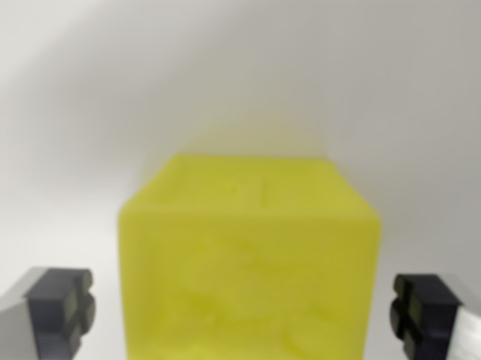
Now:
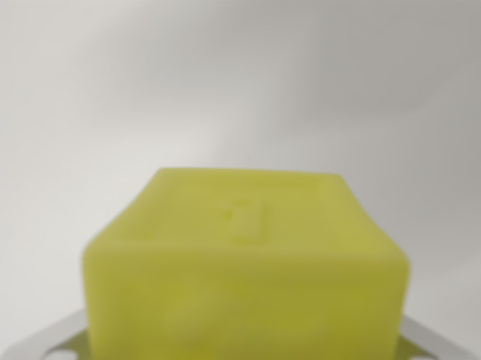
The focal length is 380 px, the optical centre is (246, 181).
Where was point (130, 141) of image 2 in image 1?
[60, 182]
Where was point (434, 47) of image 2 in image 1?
out of view
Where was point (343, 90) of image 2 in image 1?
[400, 104]
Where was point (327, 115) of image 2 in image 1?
[372, 143]
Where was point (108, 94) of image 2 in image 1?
[22, 110]
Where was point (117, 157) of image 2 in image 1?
[41, 207]
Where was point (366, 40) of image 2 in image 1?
[440, 24]
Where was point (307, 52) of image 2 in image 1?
[342, 42]
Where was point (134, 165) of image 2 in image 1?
[69, 218]
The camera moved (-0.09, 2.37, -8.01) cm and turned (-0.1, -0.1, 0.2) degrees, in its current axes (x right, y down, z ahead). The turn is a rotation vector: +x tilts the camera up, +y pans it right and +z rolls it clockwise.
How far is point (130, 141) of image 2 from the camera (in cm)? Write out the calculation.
Same point in image 1: (60, 182)
Lens distortion: small
Corrected for the turn = (60, 182) rotated by (0.1, 0.1, -0.2) degrees = (61, 182)
Parallax in x = 61 − 130 = -69 px
Pixels from centre = 61 − 246 = -185 px
Depth = (focal length × move right − pixels from centre × move ahead) / parallax = (380 × (-0.09) − (-185) × (-8.01)) / (-69) = (-34.2 − 1481.85) / (-69) = -1516.05 / (-69) = 22.0 cm
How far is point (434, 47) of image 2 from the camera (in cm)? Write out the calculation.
Same point in image 1: out of view, so can't triangulate
Depth ≈ 20.4 cm
